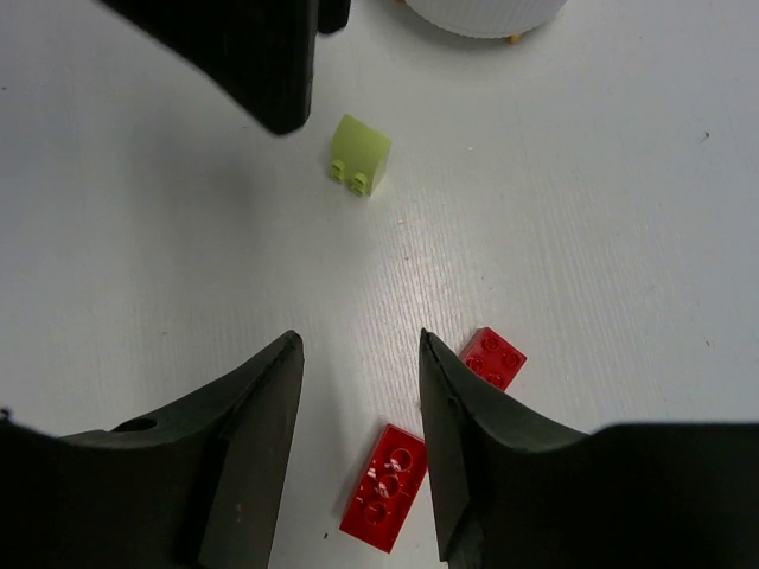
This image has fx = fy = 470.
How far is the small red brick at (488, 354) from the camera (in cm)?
28.5
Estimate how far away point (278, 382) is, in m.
0.113
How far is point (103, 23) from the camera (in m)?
0.316
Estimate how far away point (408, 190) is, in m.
0.313
